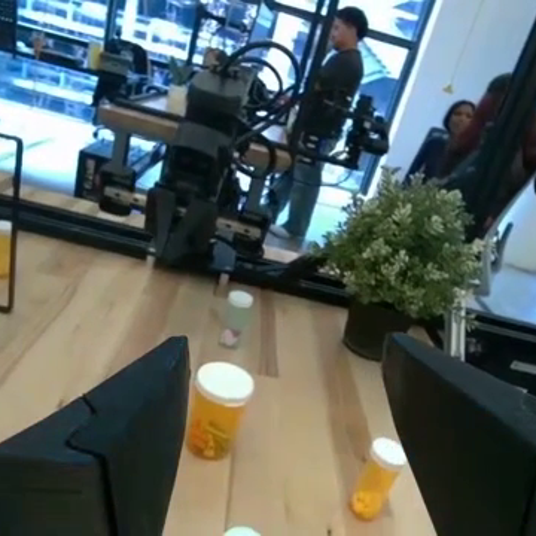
The gripper is over the white cap at 225,381 and must go to the smaller bottle at 387,454. Which way across the image should it move, left or right? Answer: Right.
Filling the blank in 'the white cap at 225,381 is to the ___ of the potted plant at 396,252', which word makes it true, left or right? Answer: Left.
Which half of the picture (left or right) would you mask so that the smaller bottle at 387,454 disappears? Answer: Right.
Between the potted plant and the image centre, which has the larger pixel x-coordinate, the centre or the object? Answer: The object.
With a dark bar growing down from the image's top, would the potted plant stay uncovered longer than the white cap at 225,381? Answer: No.
